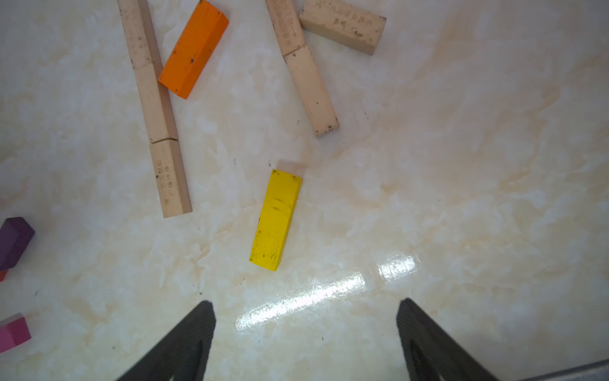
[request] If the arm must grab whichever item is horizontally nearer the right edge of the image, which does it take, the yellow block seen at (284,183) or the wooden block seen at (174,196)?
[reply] the yellow block
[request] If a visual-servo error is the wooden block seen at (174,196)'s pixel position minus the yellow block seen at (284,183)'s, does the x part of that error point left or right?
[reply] left
